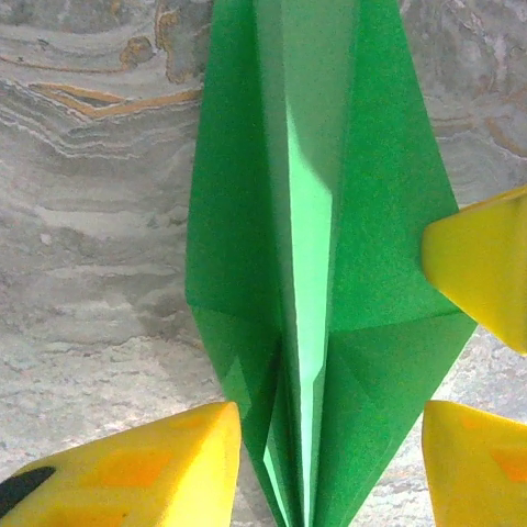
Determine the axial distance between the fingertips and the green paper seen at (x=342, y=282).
Around 46mm.
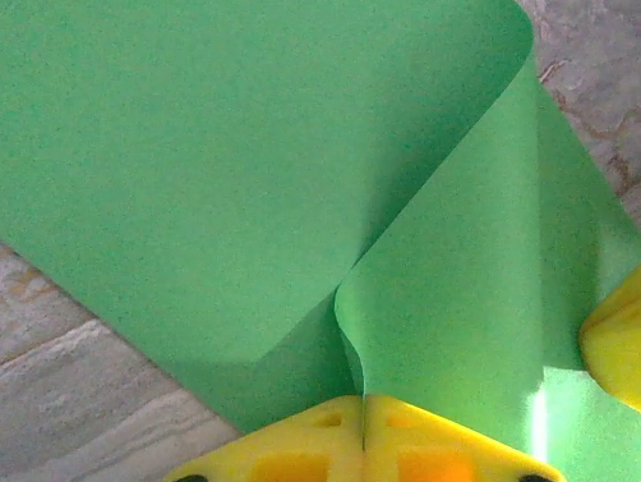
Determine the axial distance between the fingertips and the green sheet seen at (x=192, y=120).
Around 14mm.
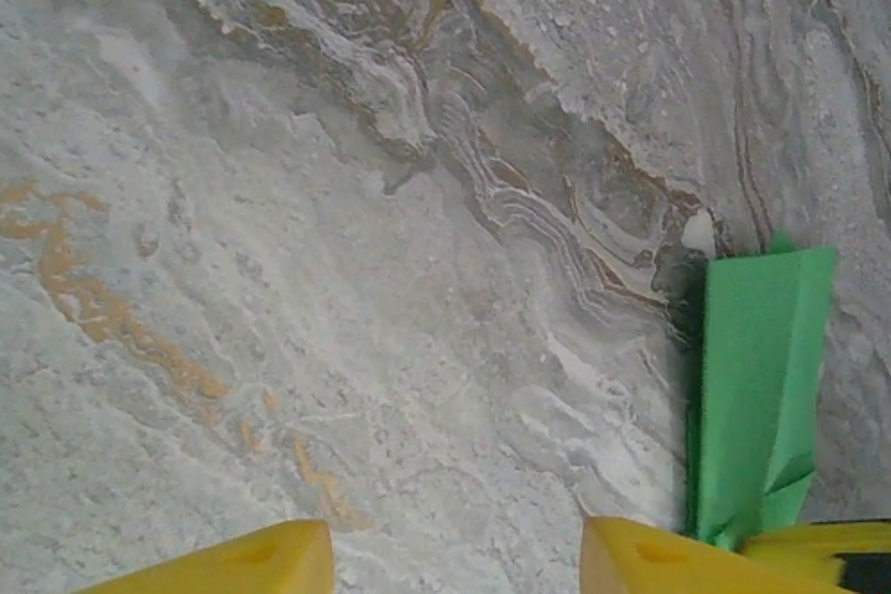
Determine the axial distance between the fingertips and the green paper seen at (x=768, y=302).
Around 179mm.
